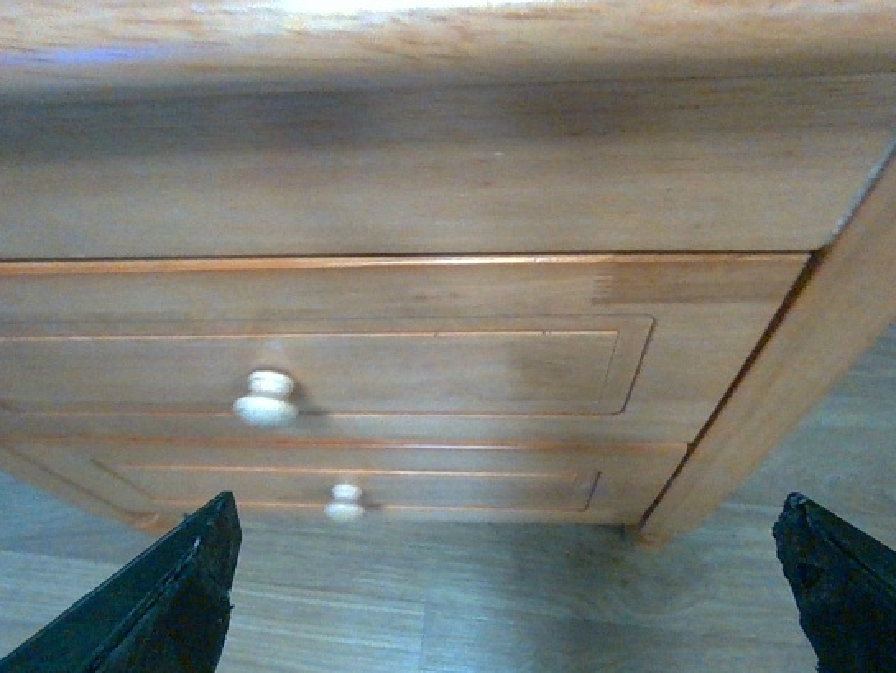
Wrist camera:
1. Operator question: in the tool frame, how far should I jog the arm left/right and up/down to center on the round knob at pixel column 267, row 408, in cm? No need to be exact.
left by 8 and down by 7
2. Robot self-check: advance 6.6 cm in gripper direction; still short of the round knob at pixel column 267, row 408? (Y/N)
Y
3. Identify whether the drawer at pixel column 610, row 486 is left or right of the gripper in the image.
right
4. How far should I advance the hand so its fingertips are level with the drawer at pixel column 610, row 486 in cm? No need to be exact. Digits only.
21
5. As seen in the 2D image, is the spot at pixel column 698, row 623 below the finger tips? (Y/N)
Y
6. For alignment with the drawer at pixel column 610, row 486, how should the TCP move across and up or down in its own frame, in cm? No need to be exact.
right by 9 and down by 18
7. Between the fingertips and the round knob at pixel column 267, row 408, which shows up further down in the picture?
the fingertips
